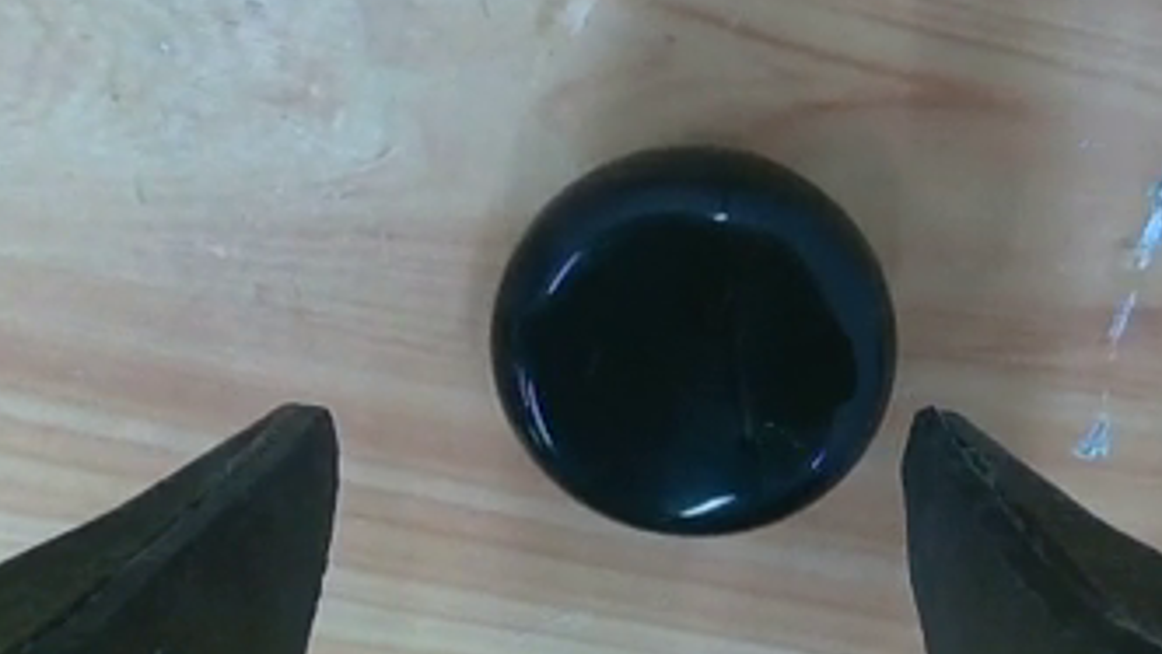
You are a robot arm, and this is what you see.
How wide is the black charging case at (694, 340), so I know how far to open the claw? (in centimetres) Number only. 4.8
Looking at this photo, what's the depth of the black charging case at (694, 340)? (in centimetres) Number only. 16.0
